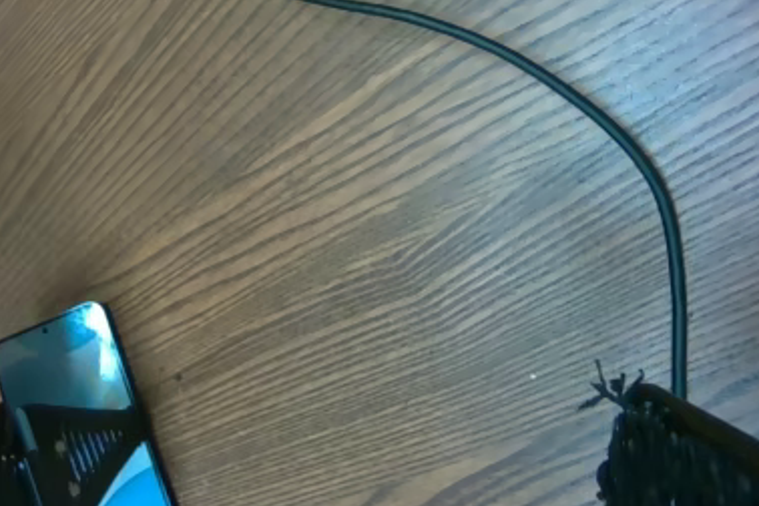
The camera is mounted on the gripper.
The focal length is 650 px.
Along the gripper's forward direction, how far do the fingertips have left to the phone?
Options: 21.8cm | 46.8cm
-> 21.8cm
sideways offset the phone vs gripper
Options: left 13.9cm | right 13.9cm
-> left 13.9cm
